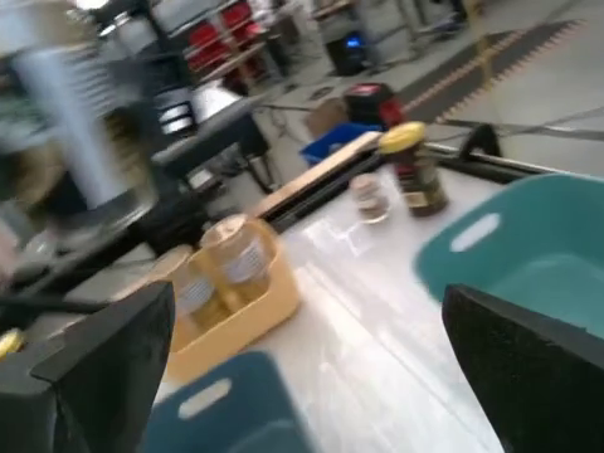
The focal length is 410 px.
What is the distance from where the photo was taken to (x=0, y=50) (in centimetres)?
16.4

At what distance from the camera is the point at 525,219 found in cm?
36.7

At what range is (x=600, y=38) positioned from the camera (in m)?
2.655

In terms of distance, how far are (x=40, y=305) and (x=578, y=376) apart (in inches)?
25.85

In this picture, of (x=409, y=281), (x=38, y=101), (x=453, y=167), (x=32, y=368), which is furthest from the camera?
(x=453, y=167)

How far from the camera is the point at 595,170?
1681 millimetres

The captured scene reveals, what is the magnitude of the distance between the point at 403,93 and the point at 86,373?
370.3 cm

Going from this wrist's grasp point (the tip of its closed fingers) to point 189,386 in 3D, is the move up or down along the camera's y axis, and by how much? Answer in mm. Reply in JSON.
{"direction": "down", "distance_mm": 115}

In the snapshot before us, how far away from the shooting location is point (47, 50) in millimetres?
171

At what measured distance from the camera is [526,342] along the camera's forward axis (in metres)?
0.080

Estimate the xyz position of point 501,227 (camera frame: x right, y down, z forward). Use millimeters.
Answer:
(172, 1, 366)

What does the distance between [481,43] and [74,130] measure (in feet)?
12.827

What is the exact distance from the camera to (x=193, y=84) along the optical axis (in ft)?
0.917

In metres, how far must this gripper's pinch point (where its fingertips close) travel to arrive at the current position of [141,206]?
0.137

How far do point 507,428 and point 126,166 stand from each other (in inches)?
7.35

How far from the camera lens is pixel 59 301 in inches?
22.63

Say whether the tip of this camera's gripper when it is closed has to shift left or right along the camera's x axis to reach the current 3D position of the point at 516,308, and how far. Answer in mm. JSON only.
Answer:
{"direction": "right", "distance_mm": 43}

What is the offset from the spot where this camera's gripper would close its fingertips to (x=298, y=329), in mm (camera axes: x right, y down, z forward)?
(-7, 95, 346)

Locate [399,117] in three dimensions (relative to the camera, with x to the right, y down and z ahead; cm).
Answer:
(64.3, -72.4, 277.4)

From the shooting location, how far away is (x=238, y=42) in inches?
135.76

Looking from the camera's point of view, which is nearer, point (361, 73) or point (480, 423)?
point (480, 423)

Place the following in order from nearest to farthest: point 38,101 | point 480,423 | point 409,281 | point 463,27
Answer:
point 38,101
point 480,423
point 409,281
point 463,27

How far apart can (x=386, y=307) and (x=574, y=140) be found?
6.309 ft

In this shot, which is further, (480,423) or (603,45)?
(603,45)

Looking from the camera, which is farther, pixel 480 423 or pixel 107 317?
pixel 480 423

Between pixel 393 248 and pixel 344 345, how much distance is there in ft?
0.482

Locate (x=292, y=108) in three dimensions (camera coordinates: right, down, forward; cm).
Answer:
(-10.2, -117.5, 409.8)
